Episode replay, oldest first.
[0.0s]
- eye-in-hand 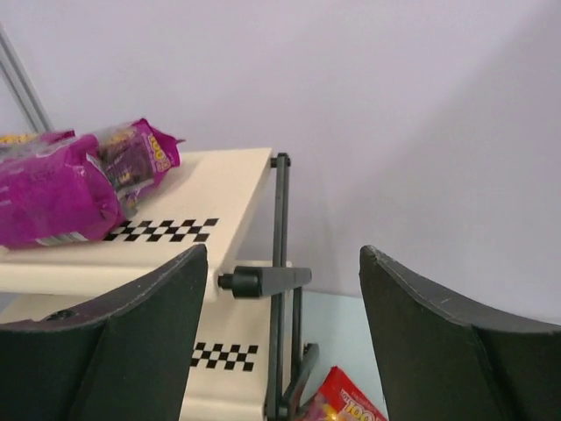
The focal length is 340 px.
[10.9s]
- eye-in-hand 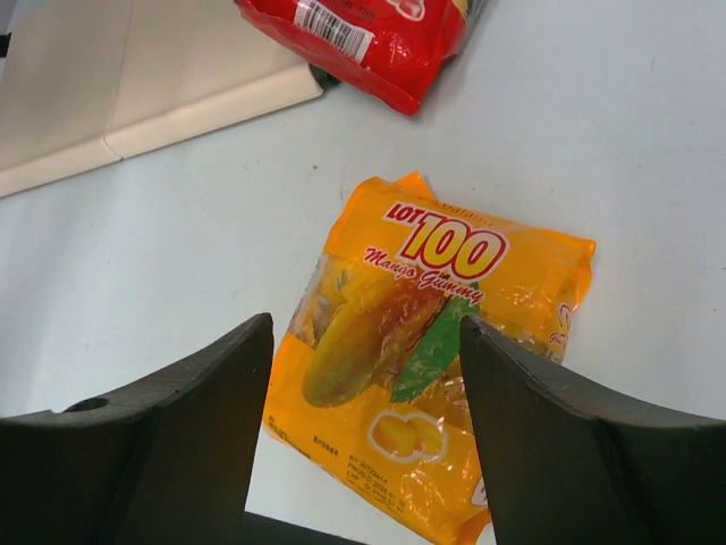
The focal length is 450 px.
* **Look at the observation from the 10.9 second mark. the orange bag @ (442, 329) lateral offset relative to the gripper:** right: 4cm
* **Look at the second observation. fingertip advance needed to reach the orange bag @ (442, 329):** 3cm
